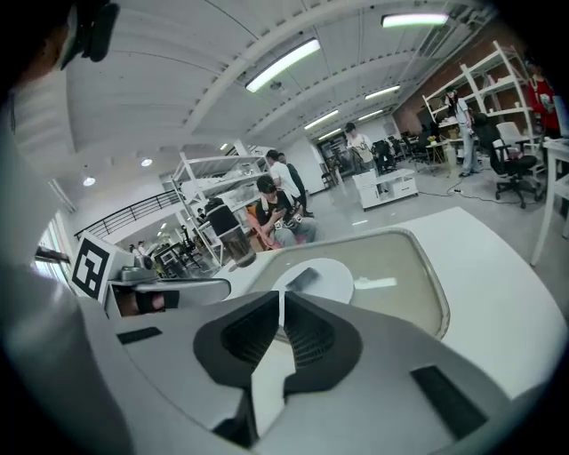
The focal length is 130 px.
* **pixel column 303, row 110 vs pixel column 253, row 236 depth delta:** 1.31 m
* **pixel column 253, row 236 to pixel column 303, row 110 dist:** 4.10 m
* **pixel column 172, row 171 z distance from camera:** 6.10 m
